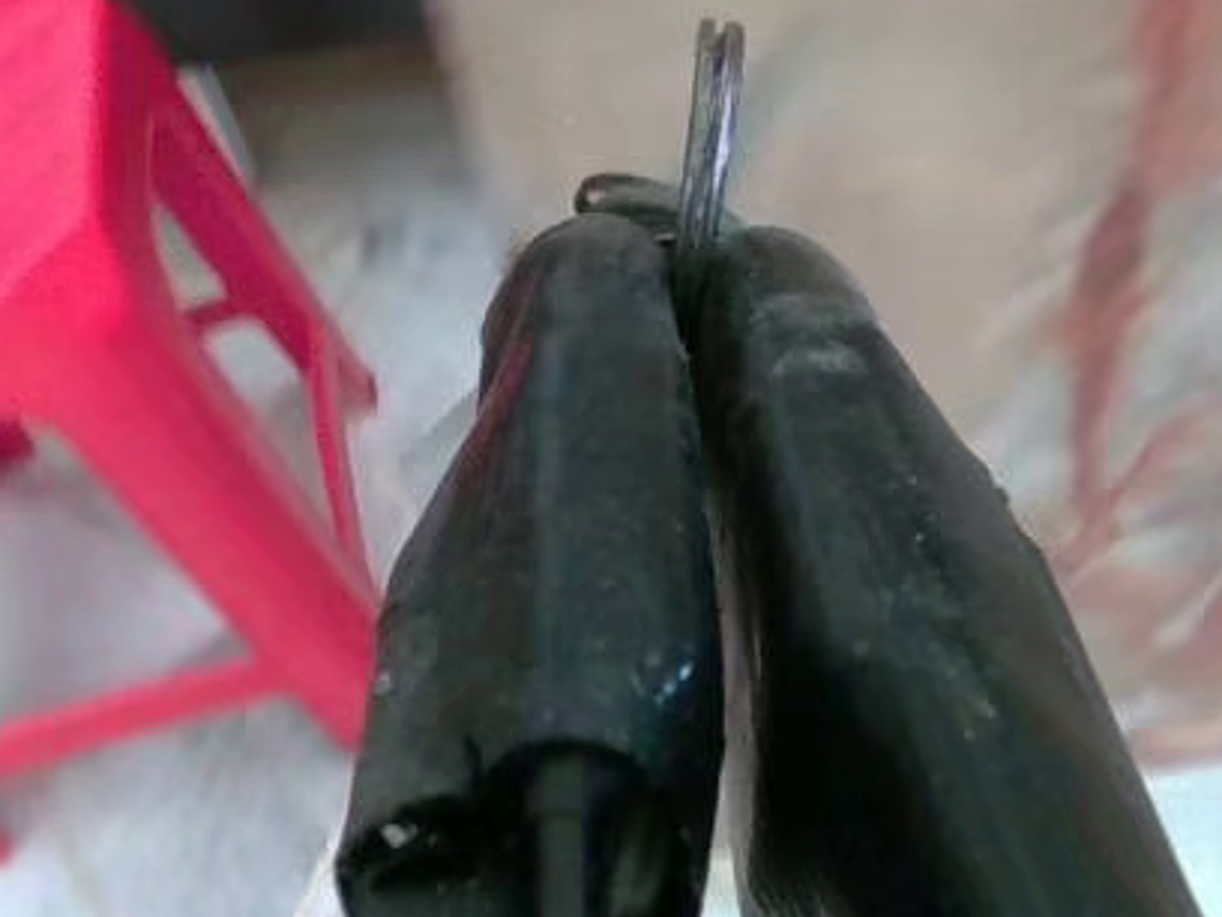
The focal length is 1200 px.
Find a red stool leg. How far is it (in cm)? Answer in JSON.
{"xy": [160, 421], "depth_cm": 53.2}
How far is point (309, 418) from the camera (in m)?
0.908
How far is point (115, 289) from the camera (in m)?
0.510
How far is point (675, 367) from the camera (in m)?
0.071
